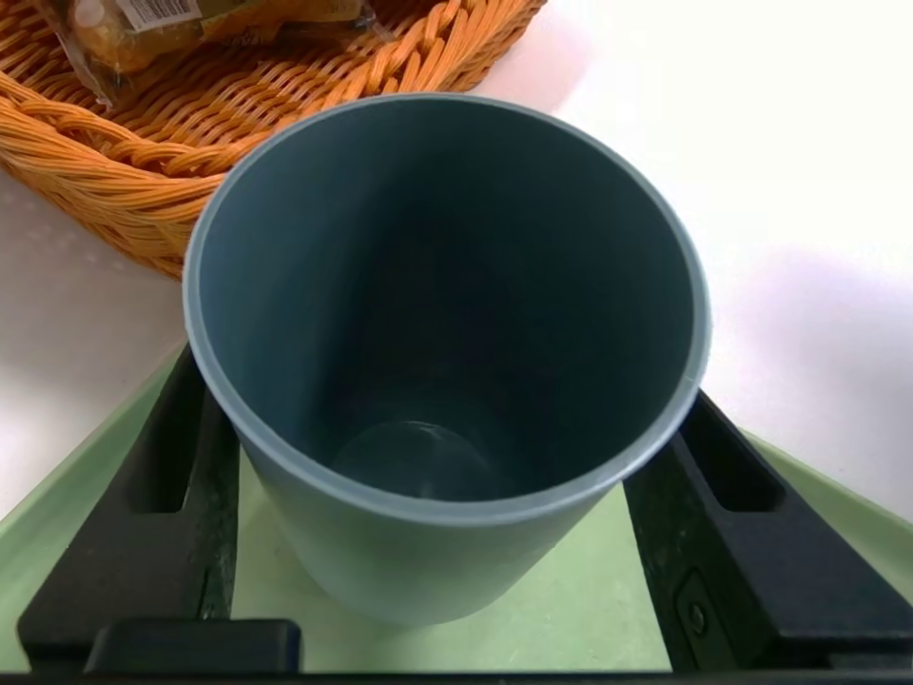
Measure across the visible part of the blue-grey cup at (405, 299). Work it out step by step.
Real span ≈ 7.0 cm
Opposite edges: (263, 144), (595, 504)
Span in the image = √((595 − 263)² + (504 − 144)²) = 490 px
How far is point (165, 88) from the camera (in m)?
0.25
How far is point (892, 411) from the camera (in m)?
0.21
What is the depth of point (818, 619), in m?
0.07
